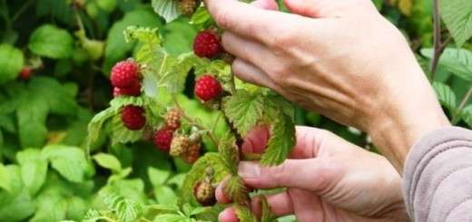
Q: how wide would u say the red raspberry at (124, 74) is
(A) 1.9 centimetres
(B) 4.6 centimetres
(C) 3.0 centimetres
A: A
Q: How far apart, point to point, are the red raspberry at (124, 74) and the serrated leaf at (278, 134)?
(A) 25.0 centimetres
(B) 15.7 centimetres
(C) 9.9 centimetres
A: C
